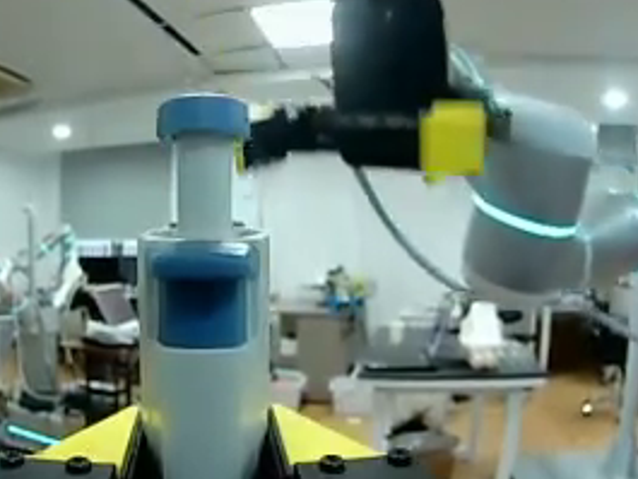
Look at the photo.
the surface at column 83, row 193 range from camera: 19 ft.
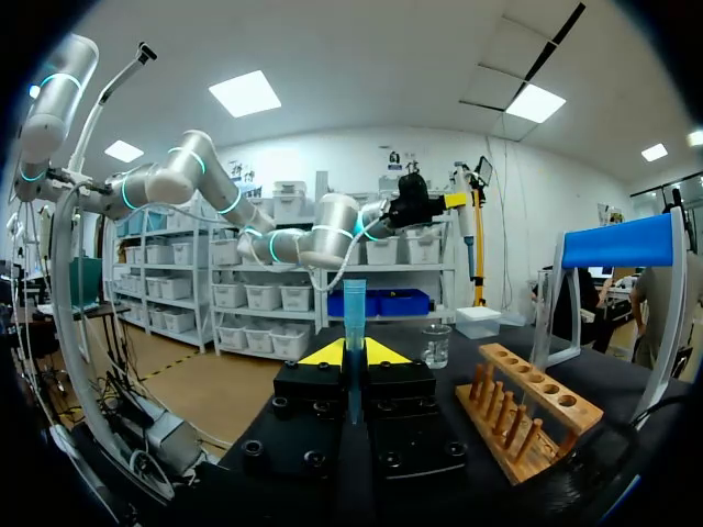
the surface at column 412, row 76 range from camera: 5 ft.
